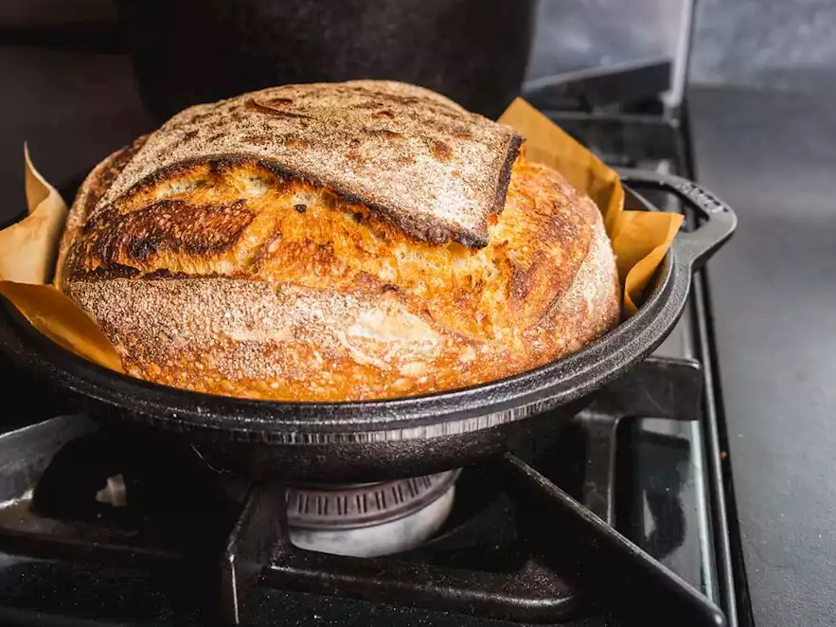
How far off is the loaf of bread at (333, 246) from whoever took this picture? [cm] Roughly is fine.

The camera is 64 cm from the loaf of bread at (333, 246).

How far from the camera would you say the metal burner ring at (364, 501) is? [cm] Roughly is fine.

The metal burner ring at (364, 501) sits about 70 cm away.

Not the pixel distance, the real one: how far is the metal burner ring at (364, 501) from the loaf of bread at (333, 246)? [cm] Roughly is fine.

Around 12 cm.

